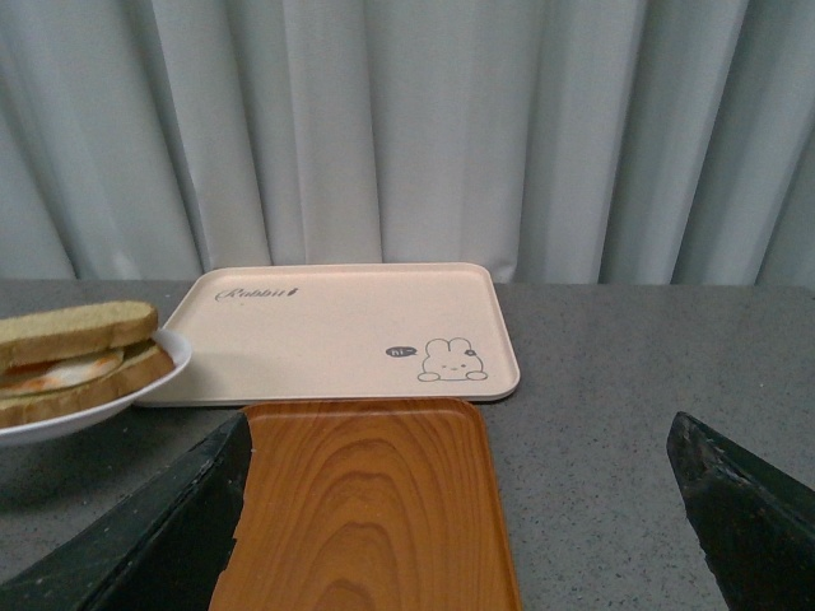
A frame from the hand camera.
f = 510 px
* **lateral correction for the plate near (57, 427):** left
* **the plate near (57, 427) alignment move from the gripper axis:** left 24.7 centimetres / down 17.0 centimetres
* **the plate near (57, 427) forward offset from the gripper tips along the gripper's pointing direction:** 17.9 centimetres
